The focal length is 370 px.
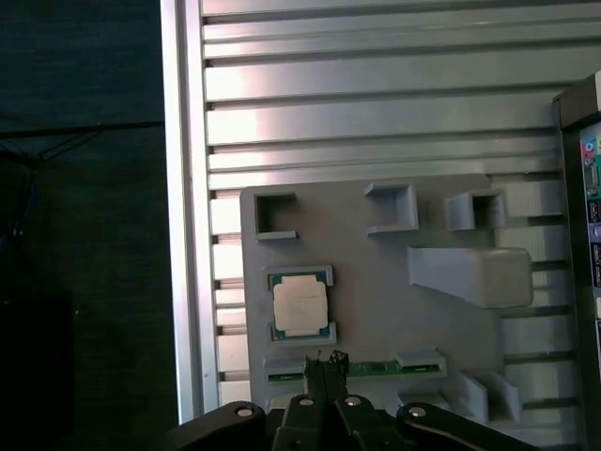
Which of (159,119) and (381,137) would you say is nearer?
(381,137)

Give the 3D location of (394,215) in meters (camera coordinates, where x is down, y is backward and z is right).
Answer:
(-0.013, -0.321, 0.082)

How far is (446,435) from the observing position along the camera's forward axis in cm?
9.6

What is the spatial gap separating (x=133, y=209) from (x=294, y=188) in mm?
994

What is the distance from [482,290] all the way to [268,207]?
0.189 metres

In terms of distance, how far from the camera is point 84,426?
3.763 feet

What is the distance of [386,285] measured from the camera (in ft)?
1.046

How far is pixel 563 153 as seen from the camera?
310mm

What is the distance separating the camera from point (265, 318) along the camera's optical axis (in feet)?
1.039

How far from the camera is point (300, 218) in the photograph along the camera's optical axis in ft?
1.057

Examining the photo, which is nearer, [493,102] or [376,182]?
[376,182]

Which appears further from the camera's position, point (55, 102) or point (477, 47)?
point (55, 102)

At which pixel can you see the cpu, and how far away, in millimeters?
[300, 305], 303 millimeters

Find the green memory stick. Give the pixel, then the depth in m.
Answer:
[376, 370], 0.301 m

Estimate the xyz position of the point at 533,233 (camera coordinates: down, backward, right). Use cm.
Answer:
(0.3, -32.5, 20.6)

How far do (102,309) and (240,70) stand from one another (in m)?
1.075

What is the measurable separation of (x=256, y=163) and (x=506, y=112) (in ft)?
0.746

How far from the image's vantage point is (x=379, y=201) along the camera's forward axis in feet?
1.053

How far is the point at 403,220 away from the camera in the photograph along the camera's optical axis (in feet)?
0.995
